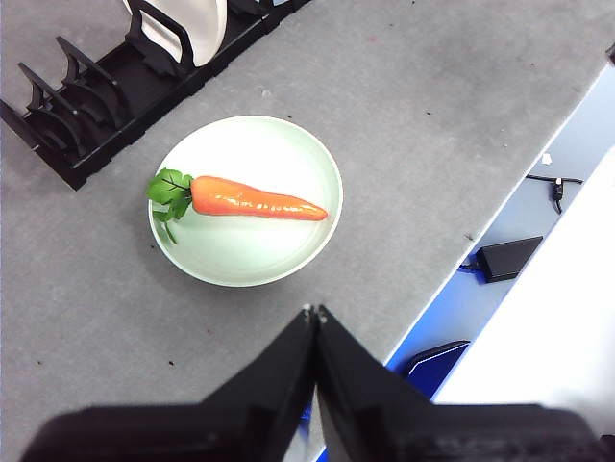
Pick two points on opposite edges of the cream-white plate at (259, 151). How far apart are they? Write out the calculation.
Actual span ≈ 19.2 cm
Edges: (222, 285), (271, 118)
Span in pixels = √((271 - 222)² + (285 - 118)²) = 174 px
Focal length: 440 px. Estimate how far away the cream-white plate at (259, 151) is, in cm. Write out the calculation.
Distance from the camera = focal length · actual span / span in pixels = 440 · 19.2 / 174 = 48.6 cm
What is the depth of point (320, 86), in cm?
54.1
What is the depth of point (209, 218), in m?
0.470
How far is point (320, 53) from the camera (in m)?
0.562
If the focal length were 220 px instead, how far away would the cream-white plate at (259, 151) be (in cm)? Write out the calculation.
Distance from the camera = focal length · actual span / span in pixels = 220 · 19.2 / 174 = 24.3 cm
